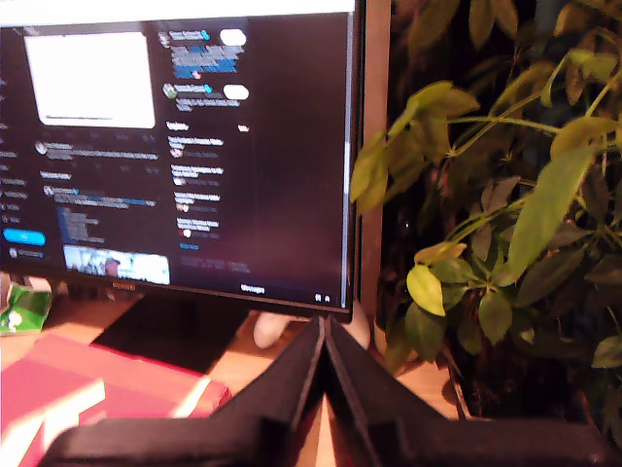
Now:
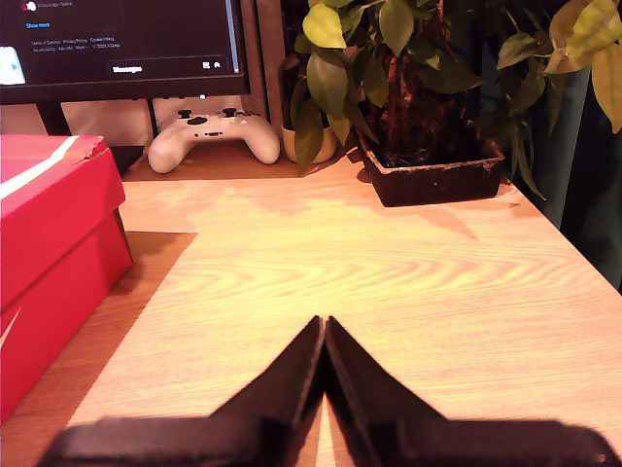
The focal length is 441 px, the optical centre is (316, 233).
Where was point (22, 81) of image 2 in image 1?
[167, 283]
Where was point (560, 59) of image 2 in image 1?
out of view
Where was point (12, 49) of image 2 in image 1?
[165, 258]
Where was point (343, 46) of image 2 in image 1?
[442, 313]
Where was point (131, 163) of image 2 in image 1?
[238, 326]
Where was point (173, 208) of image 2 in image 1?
hidden
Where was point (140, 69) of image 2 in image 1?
[263, 290]
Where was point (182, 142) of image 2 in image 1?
[284, 322]
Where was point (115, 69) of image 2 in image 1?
[242, 287]
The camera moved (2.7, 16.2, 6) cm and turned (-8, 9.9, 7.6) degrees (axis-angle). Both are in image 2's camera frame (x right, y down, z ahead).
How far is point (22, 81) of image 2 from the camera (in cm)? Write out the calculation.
In image 1: (167, 283)
Lens distortion: small
Corrected for the turn = (167, 283) rotated by (8, -9.9, -7.6) degrees = (83, 249)
Parallax in y = 249 - 81 = 168 px
Pixels from centre = 249 - 233 = 16 px
Depth = (focal length * move down - pixels from centre * move ahead) / parallax = (441 * 16.2 - 16 * 6) / 168 = (7144.2 - 96) / 168 = 7048.2 / 168 = 42.0 cm
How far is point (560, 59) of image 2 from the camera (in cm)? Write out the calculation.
In image 1: out of view, so can't triangulate
Estimated depth ≈ 34.0 cm
